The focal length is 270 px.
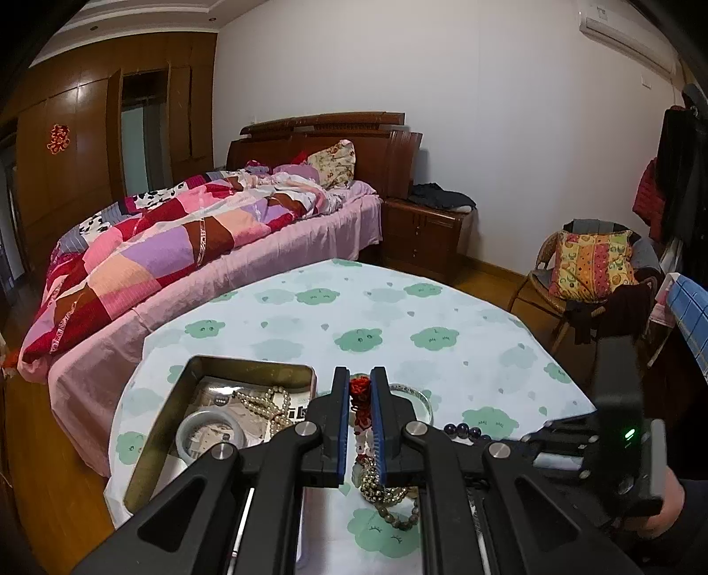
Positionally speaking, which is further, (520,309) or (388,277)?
(520,309)

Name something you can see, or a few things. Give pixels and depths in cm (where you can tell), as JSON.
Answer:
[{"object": "bed", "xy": [177, 239], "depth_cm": 78.4}, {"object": "chair", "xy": [544, 278], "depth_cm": 96.3}, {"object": "pearl strand", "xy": [266, 400]}, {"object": "jade pendant necklace", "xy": [359, 386]}, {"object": "pale bangle", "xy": [211, 436]}]

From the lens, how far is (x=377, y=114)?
1568mm

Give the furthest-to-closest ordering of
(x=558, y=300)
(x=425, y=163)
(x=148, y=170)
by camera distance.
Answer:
1. (x=148, y=170)
2. (x=425, y=163)
3. (x=558, y=300)

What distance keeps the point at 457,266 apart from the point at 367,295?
1.426m

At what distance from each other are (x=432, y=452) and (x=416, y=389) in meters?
0.242

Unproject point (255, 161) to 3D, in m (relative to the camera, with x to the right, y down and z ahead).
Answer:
(-0.927, -1.311, 2.119)

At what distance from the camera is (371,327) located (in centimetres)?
39.0

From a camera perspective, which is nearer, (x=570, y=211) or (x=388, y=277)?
(x=388, y=277)

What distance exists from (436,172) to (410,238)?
568 millimetres

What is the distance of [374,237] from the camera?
167.8 cm

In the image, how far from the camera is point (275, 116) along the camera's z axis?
212.3 centimetres

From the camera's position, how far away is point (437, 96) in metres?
1.409

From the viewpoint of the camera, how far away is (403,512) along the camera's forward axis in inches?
7.21

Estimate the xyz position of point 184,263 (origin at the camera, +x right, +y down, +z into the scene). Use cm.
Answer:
(-58.4, -14.1, 78.1)

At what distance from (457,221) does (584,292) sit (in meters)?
0.840

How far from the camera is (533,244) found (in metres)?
1.583

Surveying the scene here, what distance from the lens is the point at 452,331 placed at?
384 millimetres
